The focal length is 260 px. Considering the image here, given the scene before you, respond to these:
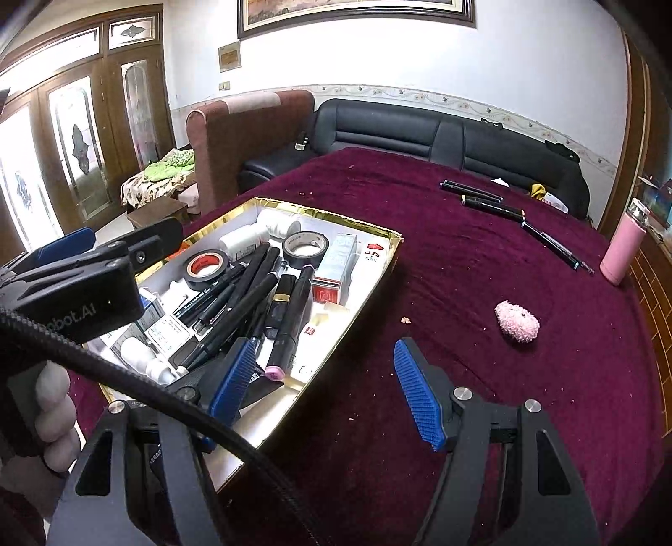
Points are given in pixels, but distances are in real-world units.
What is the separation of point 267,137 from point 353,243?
140.6 cm

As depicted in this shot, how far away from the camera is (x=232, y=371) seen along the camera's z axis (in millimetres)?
87

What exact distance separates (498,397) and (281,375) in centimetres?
19.2

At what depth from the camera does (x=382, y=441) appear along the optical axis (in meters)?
0.162

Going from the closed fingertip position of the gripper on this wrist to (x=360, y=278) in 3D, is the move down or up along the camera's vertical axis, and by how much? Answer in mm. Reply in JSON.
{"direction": "up", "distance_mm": 35}

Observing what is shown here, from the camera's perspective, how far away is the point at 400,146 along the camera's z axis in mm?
1309

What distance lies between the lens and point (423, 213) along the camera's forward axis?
41.3 centimetres

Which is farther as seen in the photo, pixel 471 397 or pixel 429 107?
pixel 429 107

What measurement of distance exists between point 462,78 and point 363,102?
674 millimetres

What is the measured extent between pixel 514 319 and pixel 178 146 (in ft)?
11.730

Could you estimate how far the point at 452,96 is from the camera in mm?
1160

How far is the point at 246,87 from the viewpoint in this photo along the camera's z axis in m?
1.759

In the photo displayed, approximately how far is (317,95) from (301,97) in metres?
0.179

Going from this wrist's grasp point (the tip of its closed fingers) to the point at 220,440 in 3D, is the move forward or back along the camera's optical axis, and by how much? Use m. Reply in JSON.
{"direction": "back", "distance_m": 0.071}

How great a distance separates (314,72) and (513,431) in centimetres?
208.8

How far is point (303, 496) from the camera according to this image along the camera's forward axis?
13.1 centimetres

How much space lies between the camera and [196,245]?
0.301 meters

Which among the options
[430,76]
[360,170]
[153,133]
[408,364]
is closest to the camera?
[408,364]

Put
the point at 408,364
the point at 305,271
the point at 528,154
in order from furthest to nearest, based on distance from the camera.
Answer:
the point at 528,154 > the point at 305,271 > the point at 408,364

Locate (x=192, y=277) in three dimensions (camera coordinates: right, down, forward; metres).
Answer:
(-0.151, 0.001, 0.273)

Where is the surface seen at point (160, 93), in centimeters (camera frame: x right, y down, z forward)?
(-190.2, -214.4, 200.3)

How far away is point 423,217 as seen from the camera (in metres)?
0.402

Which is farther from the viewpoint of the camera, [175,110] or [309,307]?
[175,110]

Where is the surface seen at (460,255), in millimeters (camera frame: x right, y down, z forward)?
(190, -30, 326)

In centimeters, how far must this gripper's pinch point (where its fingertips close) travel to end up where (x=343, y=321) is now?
9.9

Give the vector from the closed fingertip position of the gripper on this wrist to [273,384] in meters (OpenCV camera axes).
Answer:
(-0.039, 0.046, 0.056)

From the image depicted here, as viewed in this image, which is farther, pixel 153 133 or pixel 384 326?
pixel 153 133
